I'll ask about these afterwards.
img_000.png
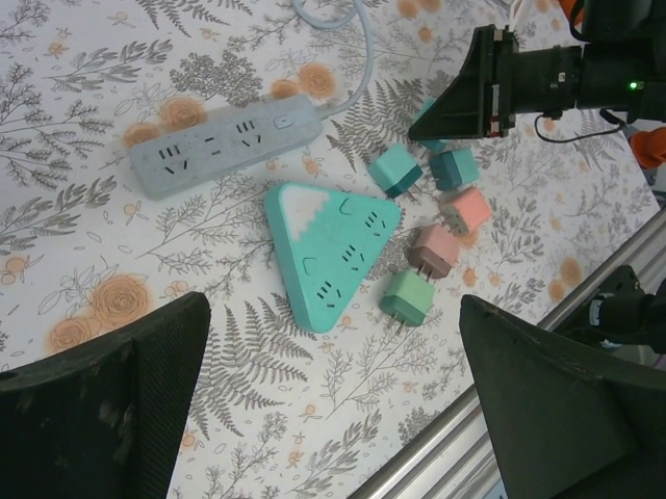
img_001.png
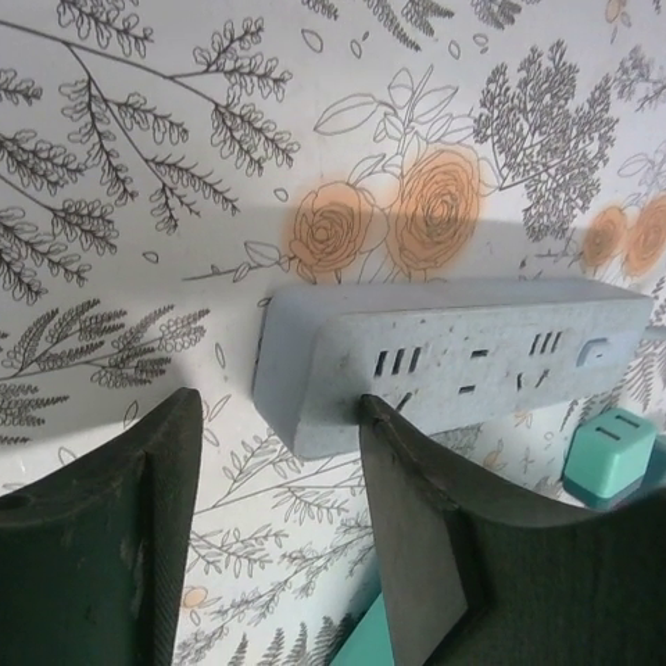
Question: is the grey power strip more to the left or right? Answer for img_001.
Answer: Right.

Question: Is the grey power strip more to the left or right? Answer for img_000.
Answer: Left.

